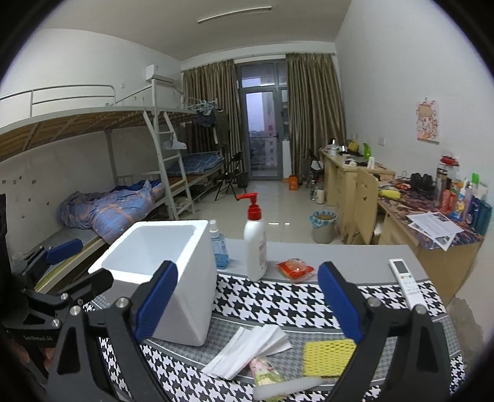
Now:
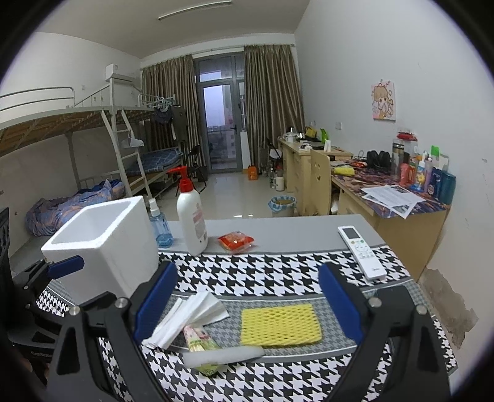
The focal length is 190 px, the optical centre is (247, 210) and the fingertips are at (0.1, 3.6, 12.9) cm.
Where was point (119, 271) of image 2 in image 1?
[190, 310]
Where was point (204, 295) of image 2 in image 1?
[273, 330]
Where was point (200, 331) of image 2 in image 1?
[266, 362]
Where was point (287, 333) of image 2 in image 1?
[345, 365]
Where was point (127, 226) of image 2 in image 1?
[196, 258]
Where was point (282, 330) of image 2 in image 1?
[341, 362]
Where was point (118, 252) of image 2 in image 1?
[189, 289]
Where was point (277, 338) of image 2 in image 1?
[336, 369]
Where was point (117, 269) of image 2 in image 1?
[188, 308]
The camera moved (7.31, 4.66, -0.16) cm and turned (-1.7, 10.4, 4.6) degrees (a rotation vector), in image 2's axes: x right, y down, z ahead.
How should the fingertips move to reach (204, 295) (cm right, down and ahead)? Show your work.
In image 1: (273, 330)
Lens distortion: too large to triangulate
Depth by eye ~ 26.1 cm
Right of the camera ~ -6.4 cm
Down from the camera ~ 12.7 cm
From the fingertips = (right, down, depth) - fingertips = (-6.4, 12.7, 26.1) - (0.1, 3.6, 12.9) = (-6.5, 9.1, 13.2) cm
Is that point where the fingertips would close? no
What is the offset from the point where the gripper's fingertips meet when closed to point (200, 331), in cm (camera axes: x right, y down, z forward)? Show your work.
In image 1: (266, 362)
Lens distortion: too large to triangulate
Depth by eye ~ 22.0 cm
Right of the camera ~ -6.5 cm
Down from the camera ~ 16.7 cm
From the fingertips = (right, down, depth) - fingertips = (-6.5, 16.7, 22.0) - (0.1, 3.6, 12.9) = (-6.6, 13.1, 9.1) cm
Is that point where the fingertips would close? no
